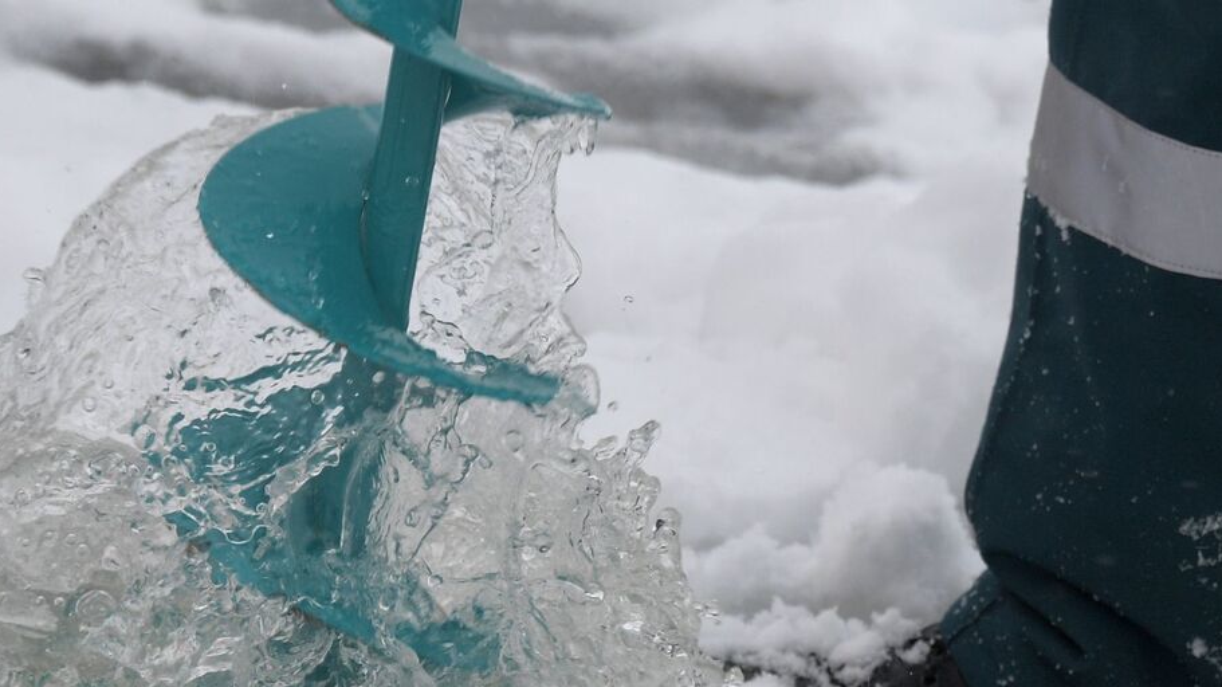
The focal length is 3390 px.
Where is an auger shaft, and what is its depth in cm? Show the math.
Location: (403, 179)
Edges: (385, 310), (450, 16)
Span in pixels = √((450 - 385)² + (310 - 16)²) = 301 px
Physical span ≈ 11.5 cm
Depth = focal length · physical span / span in pixels = 3390 · 11.5 / 301 = 129.5 cm
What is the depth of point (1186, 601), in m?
1.61
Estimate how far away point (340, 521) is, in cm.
131.3
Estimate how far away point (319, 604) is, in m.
1.29
